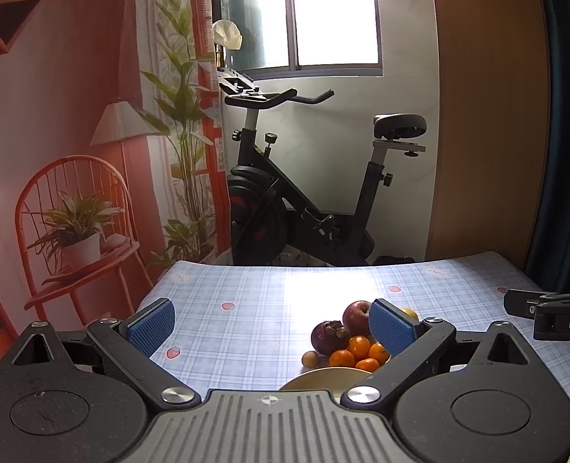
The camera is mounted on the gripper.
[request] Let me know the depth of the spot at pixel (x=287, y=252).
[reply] 168.4 cm
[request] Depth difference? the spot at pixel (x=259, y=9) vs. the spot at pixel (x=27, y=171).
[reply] 92.5 cm
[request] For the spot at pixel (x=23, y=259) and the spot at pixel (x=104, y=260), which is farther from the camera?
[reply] the spot at pixel (x=104, y=260)
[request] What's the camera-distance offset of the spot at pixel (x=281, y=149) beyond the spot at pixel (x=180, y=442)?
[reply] 158.7 cm
